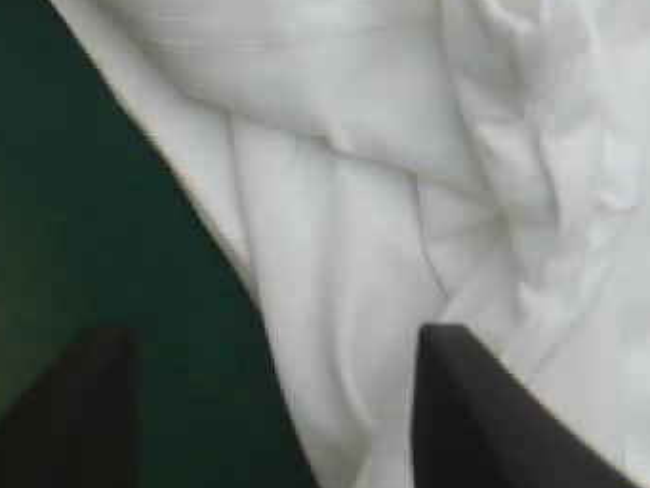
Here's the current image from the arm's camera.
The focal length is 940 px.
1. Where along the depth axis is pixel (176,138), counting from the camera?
Roughly 210 mm
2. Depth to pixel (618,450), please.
Roughly 212 mm
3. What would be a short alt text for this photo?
Gripper jaws over crumpled white fabric on green
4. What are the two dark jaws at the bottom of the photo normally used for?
Gripping and picking things up
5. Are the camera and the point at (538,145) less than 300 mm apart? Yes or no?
Yes
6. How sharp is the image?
It is rather soft and low in resolution, with little fine detail.
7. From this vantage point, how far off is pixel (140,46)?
Roughly 205 mm
